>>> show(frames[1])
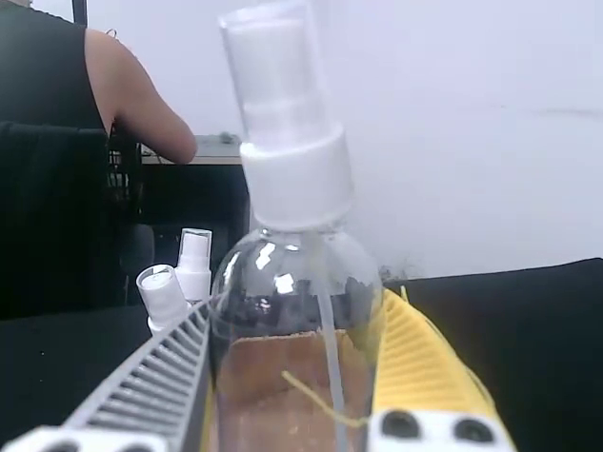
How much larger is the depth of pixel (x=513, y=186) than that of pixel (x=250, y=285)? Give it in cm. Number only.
74.1
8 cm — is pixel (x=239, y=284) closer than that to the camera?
No.
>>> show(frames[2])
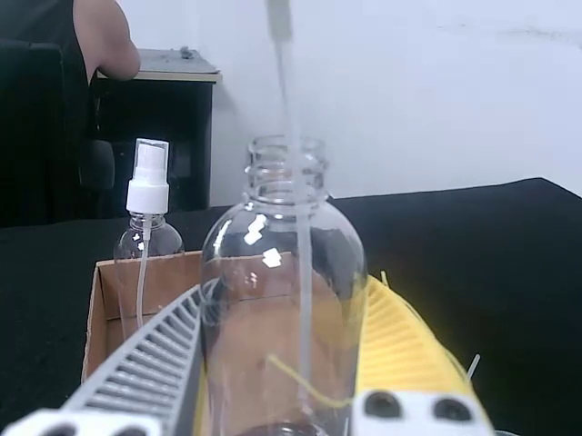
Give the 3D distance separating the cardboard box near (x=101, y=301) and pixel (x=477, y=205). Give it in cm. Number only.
49.7
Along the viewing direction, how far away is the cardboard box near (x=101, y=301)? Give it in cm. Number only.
30.9
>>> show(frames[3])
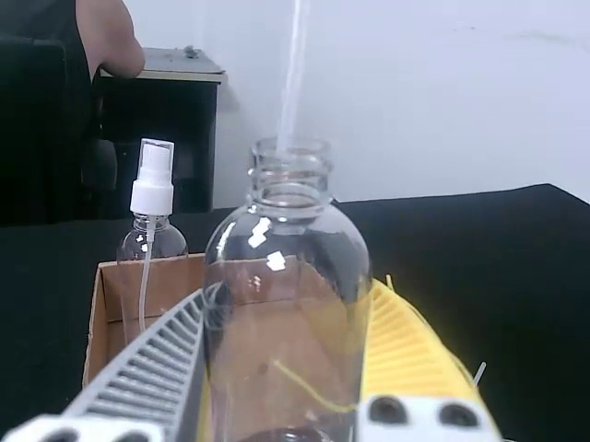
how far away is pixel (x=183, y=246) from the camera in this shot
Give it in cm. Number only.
27.1
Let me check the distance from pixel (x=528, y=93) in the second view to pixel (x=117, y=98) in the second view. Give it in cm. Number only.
142.5
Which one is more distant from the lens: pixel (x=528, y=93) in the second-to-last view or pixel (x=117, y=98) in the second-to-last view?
pixel (x=117, y=98) in the second-to-last view
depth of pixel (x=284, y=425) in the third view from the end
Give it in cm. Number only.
10.0
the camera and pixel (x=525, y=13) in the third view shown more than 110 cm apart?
No.
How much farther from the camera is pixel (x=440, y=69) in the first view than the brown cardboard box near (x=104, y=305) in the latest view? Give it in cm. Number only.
69.7
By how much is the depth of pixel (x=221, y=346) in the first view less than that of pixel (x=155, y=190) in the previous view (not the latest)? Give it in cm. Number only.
14.5
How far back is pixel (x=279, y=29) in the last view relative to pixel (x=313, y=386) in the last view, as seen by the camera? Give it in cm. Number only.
150.4
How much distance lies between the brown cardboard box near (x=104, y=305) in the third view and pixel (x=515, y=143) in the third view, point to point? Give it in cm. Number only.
72.3
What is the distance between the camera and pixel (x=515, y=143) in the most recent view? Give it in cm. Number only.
74.6
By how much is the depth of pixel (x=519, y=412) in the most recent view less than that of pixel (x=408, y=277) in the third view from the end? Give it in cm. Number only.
88.7
